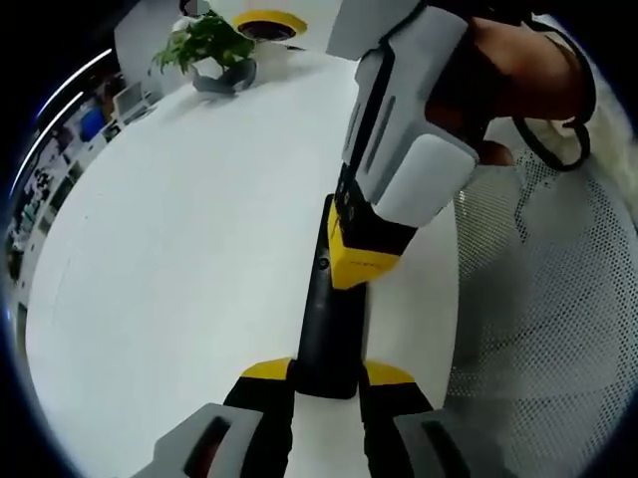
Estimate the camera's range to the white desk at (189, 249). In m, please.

about 0.164 m

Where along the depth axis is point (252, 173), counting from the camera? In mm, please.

about 208 mm

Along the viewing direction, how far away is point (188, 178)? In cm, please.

about 21.0 cm

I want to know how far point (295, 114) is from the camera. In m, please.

about 0.280 m

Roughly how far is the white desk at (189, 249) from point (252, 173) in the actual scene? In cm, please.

about 10.5 cm

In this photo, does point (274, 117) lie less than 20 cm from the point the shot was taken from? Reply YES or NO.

NO

